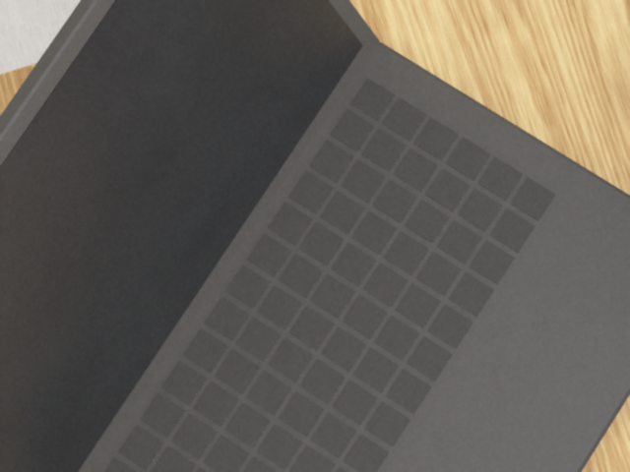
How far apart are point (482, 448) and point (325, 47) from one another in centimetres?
21.0

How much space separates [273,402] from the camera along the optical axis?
0.744 meters

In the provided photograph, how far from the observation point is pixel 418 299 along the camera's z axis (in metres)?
0.748

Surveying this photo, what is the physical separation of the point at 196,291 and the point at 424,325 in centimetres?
11.4

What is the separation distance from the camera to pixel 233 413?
746 mm

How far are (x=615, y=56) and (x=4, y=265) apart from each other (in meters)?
0.335

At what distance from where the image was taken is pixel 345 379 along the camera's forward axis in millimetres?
745

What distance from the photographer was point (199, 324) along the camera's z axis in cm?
75.4

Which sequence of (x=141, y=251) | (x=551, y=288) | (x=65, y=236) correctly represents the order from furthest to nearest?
1. (x=551, y=288)
2. (x=141, y=251)
3. (x=65, y=236)

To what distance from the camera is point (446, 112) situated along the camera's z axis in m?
0.764

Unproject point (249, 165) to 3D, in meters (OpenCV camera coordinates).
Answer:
(-0.032, -0.034, 0.734)

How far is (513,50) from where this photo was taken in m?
0.779

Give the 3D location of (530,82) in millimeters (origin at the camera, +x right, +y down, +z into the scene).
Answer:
(110, -79, 776)

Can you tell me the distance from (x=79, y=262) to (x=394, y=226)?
169 mm

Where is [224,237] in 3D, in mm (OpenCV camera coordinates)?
(-44, 1, 744)

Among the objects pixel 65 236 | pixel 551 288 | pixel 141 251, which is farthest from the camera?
pixel 551 288

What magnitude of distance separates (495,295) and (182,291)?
15.4 centimetres

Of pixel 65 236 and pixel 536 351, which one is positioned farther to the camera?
pixel 536 351

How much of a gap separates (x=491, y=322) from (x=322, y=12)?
172 millimetres

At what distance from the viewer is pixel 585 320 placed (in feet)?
2.438

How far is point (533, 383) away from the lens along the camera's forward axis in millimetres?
740

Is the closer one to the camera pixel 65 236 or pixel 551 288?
pixel 65 236
